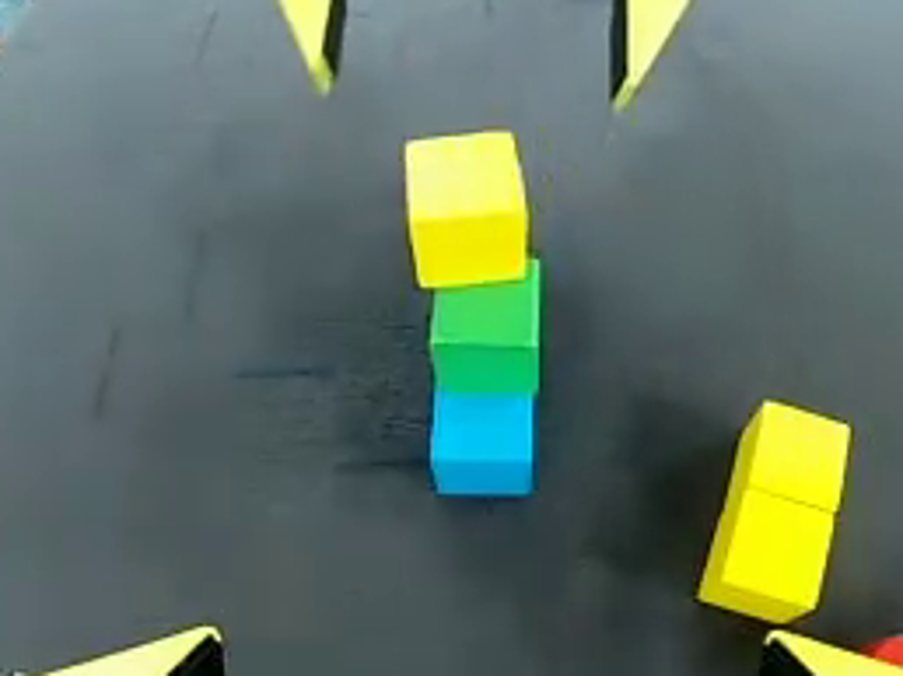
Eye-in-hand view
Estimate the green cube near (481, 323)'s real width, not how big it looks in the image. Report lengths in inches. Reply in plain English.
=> The estimated width of the green cube near (481, 323) is 1.2 in.
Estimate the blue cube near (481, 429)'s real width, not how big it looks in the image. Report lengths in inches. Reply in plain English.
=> The estimated width of the blue cube near (481, 429) is 1.2 in.
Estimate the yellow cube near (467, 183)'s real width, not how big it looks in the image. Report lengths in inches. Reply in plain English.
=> The estimated width of the yellow cube near (467, 183) is 1.2 in.
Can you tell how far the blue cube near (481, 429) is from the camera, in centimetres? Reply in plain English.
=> The depth of the blue cube near (481, 429) is 21.9 cm.
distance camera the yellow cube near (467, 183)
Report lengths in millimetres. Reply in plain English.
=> In camera coordinates, the yellow cube near (467, 183) has a depth of 189 mm.
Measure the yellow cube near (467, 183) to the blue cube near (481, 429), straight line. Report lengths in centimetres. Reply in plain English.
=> From the yellow cube near (467, 183) to the blue cube near (481, 429) it is 7.3 cm.
